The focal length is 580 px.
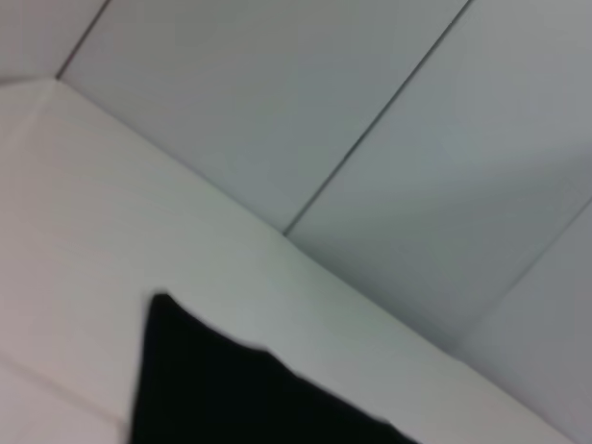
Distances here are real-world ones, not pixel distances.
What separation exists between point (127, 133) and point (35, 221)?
14.59 inches

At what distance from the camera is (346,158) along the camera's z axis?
33.40 inches

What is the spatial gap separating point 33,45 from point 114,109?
15.3 centimetres

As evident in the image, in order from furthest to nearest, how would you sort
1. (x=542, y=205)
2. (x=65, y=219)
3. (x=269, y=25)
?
(x=542, y=205) > (x=269, y=25) > (x=65, y=219)

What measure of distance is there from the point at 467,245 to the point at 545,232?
12.4 cm

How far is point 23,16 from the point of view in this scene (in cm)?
58.4

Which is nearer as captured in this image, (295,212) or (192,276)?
(192,276)

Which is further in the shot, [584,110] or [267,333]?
[584,110]

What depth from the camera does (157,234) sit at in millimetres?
545

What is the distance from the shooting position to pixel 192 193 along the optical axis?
0.735 metres

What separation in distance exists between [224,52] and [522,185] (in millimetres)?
484

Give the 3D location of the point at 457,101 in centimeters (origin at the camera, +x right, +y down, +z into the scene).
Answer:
(22.9, -17.1, 83.8)

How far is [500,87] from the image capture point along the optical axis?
0.839 metres

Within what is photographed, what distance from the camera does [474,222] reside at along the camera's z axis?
35.88 inches

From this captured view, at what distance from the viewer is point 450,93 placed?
2.730 feet

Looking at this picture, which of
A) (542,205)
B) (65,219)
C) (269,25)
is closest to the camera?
(65,219)

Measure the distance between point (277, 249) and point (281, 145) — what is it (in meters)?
0.153

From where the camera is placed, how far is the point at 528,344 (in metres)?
0.972

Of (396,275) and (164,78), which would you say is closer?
(164,78)

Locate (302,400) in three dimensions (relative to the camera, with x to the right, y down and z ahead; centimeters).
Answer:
(0.5, 13.5, 44.4)

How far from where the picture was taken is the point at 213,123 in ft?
2.646

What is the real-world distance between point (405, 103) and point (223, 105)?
254 millimetres

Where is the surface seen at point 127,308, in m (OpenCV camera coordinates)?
(-0.115, 0.059, 0.399)
